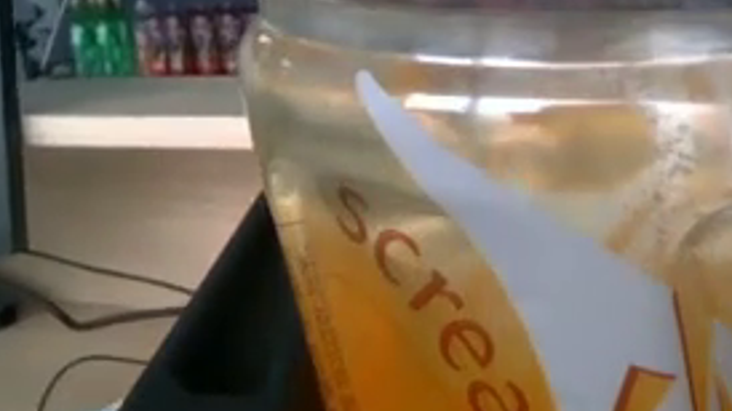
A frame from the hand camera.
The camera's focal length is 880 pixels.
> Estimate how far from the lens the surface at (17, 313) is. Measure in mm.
724 mm.
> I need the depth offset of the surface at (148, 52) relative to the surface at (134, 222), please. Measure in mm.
1406 mm.
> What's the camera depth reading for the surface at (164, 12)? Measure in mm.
2126 mm.
